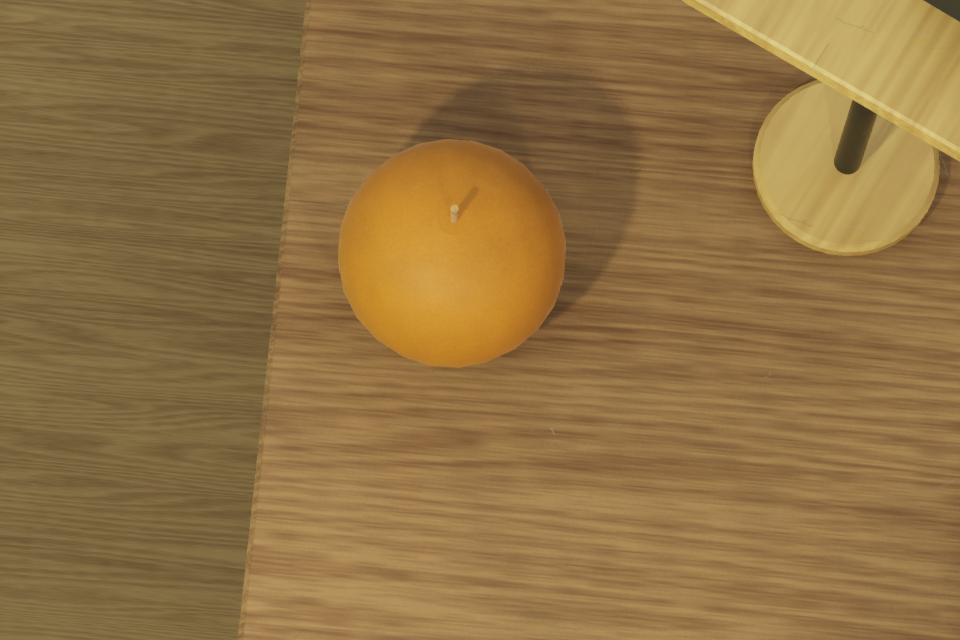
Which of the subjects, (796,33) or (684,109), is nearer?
(796,33)

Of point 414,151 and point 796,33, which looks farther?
point 414,151

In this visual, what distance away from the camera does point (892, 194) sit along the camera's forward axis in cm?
138.2

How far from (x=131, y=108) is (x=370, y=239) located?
784 mm

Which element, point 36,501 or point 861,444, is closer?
point 861,444

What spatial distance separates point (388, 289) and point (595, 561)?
4.53 inches

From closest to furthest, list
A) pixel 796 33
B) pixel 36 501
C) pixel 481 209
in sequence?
pixel 796 33
pixel 481 209
pixel 36 501

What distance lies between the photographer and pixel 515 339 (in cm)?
133.1

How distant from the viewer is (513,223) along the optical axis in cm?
131.6

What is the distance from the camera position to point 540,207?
1327 mm

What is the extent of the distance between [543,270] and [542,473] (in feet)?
0.24

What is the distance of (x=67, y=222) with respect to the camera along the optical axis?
2.07 m

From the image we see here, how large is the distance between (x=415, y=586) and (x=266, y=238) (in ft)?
2.42

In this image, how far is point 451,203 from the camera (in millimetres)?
1314

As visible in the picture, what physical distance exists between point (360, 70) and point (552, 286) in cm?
11.9

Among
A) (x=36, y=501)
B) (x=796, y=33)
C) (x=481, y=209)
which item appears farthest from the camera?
(x=36, y=501)

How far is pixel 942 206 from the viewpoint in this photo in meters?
1.39

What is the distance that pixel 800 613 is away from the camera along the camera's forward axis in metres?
1.35

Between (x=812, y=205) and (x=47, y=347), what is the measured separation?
74.3cm

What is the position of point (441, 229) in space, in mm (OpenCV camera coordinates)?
(-12, -28, 1311)

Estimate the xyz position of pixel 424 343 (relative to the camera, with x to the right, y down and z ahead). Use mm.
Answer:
(-18, 7, 1324)

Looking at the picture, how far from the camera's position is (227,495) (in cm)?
202.8

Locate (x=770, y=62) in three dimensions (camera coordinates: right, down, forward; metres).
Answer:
(0.098, -0.087, 1.404)
